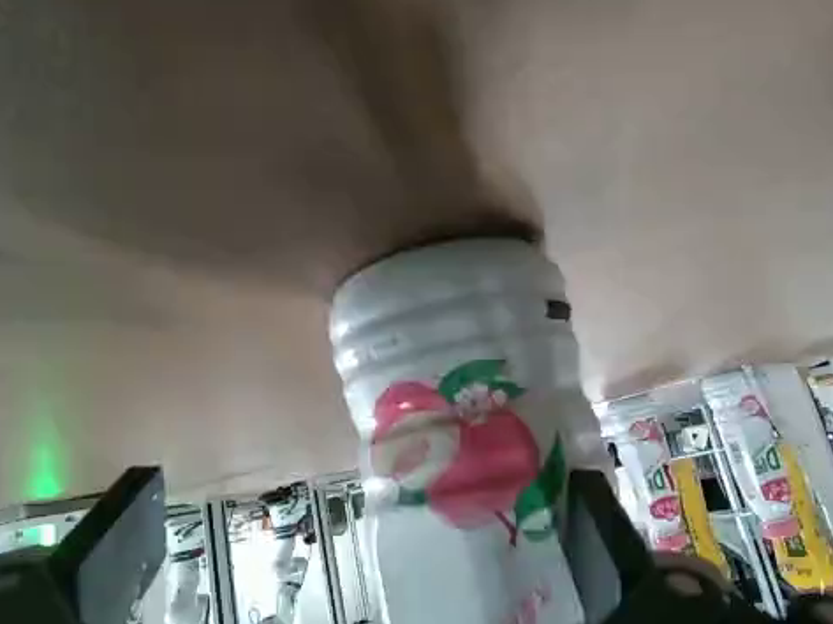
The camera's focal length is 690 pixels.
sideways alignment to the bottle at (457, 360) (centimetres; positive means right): 2.0
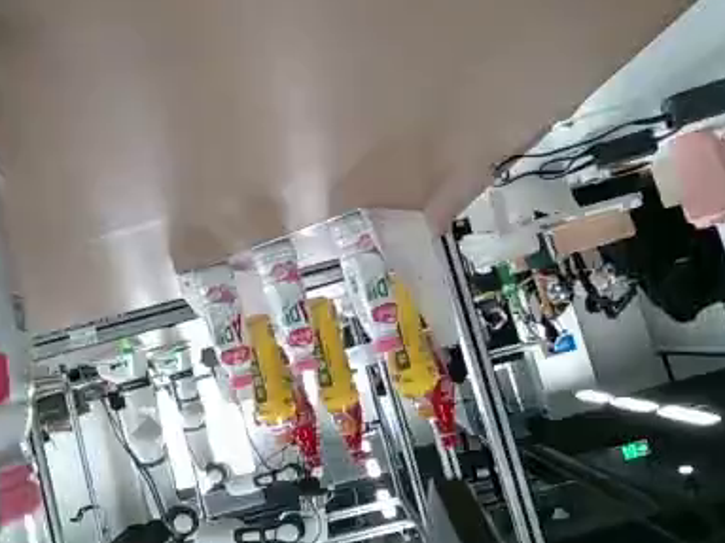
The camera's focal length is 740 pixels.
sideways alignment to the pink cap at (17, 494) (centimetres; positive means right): -8.7
